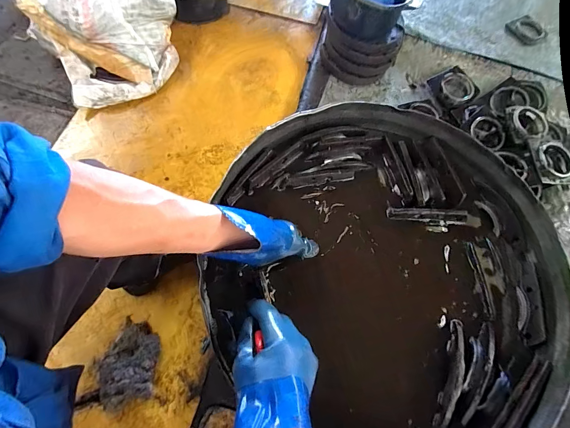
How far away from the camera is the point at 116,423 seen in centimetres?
72.8

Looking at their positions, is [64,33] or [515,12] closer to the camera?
[64,33]

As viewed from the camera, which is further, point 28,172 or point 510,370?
point 510,370

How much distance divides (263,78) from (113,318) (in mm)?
912

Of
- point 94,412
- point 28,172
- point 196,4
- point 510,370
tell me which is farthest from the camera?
point 196,4

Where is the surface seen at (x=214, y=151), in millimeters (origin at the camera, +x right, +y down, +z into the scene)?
(-228, -201, 1021)

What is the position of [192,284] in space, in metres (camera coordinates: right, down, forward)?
(-0.249, 0.189, 0.859)

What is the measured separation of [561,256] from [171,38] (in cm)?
131.7

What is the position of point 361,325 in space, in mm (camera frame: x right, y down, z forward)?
(122, 177, 507)

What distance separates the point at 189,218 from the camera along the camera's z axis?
39.1cm

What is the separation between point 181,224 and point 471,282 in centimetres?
48.0

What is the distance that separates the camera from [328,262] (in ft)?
1.79

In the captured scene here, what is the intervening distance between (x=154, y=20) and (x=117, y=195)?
1.00 meters

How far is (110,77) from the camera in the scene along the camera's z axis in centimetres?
104.3

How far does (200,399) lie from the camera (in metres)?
0.76

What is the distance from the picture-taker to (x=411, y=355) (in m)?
0.50

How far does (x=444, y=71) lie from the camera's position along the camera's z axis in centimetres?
115.3

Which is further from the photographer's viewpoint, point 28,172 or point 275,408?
point 275,408

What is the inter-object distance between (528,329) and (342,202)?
0.36 m

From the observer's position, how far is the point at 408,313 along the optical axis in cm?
51.5

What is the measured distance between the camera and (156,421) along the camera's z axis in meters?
0.73

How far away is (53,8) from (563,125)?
167.8 cm

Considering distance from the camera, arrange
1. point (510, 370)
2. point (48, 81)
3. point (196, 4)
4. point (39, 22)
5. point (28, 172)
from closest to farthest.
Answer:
1. point (28, 172)
2. point (510, 370)
3. point (39, 22)
4. point (48, 81)
5. point (196, 4)
